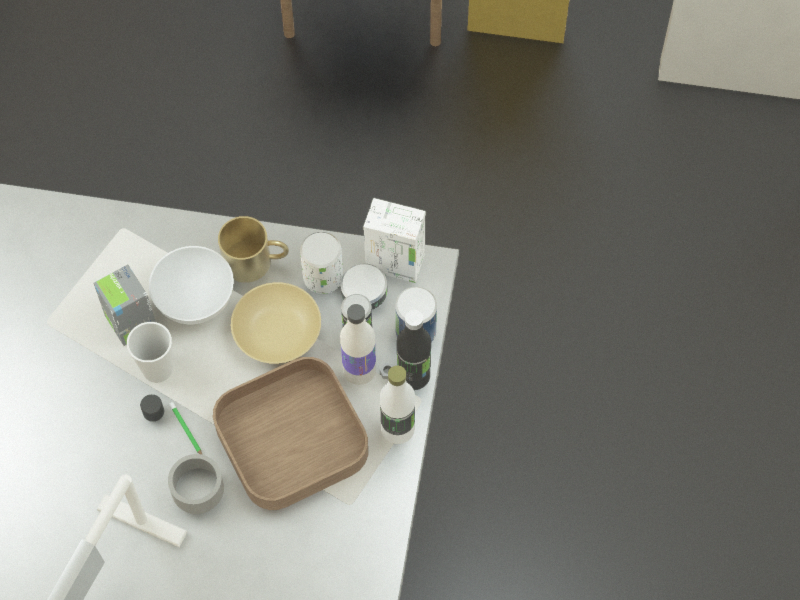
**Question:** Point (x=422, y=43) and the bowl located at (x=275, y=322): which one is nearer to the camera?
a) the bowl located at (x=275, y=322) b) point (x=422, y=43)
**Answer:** a

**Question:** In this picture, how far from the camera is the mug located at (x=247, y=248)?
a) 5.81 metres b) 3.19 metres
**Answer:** b

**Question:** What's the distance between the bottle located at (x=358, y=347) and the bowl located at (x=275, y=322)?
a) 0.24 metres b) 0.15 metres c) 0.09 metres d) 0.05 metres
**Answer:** a

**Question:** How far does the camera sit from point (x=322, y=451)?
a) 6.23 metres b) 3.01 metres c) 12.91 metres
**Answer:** b

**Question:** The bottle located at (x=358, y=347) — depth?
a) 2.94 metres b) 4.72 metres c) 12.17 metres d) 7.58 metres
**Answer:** a

